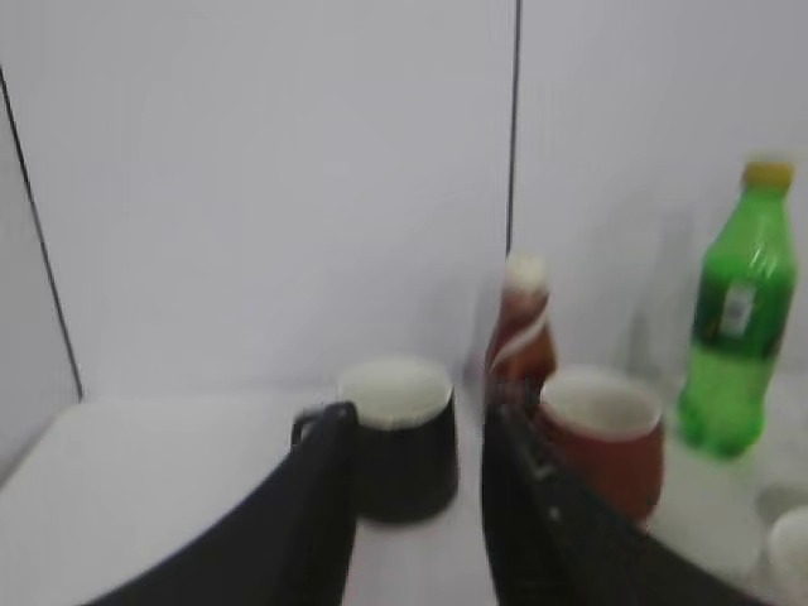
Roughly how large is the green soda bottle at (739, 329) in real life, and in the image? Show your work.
Physical size ≈ 22.7 cm
Opposite edges: (717, 455), (769, 162)
Size in pixels = √((769 − 717)² + (455 − 162)²) = 298 px
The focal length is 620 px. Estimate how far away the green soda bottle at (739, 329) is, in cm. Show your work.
Distance = focal length × physical size / size in pixels = 620 × 22.7 / 298 = 47.2 cm
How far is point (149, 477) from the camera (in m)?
0.479
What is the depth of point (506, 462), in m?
0.094
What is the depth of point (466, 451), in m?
0.506
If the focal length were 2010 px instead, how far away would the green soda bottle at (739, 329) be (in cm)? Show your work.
Distance = focal length × physical size / size in pixels = 2010 × 22.7 / 298 = 153.1 cm
